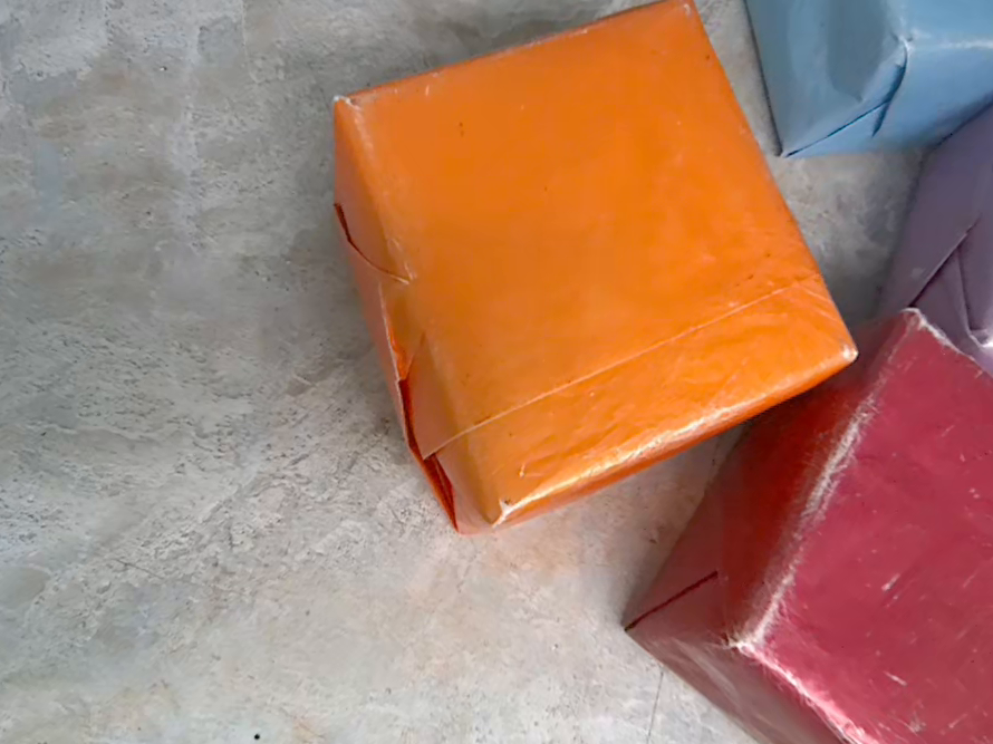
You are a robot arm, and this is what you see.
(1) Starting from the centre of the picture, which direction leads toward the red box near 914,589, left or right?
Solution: right
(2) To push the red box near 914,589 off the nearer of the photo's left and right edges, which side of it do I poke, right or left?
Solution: left
